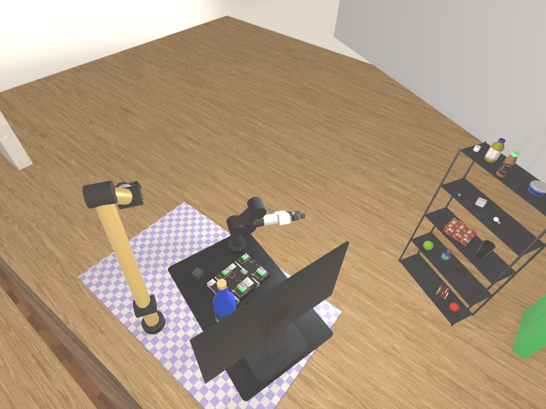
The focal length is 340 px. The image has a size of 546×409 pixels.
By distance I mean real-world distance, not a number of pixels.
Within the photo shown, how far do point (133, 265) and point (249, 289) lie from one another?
49.6 cm

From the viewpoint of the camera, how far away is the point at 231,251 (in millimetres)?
1481

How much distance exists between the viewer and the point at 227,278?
4.551 feet

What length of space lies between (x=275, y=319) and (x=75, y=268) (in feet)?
6.882

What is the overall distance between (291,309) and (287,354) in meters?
0.226

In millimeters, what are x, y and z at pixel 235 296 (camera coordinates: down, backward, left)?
(366, -1332, 147)

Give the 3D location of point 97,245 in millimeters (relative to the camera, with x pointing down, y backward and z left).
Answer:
(324, -2638, 1374)

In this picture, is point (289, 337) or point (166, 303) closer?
point (289, 337)

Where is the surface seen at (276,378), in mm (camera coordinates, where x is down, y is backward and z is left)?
(596, -1150, -13)

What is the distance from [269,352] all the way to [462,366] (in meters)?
1.594

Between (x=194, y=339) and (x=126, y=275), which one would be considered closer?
(x=194, y=339)

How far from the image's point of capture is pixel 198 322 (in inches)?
50.15

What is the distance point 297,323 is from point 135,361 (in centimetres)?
131.5

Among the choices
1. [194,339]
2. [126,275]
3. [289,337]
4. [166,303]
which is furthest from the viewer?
[166,303]

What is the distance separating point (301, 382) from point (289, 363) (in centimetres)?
98.6

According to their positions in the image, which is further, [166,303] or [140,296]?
[166,303]

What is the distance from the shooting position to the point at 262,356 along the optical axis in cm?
118.9

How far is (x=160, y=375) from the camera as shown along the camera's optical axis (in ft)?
6.594

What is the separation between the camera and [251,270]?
141.6 centimetres

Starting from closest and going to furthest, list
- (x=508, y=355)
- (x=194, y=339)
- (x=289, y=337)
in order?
(x=194, y=339) → (x=289, y=337) → (x=508, y=355)

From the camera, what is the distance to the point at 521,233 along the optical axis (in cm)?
181.4

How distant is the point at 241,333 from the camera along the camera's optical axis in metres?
0.956

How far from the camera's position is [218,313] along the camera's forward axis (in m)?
1.132
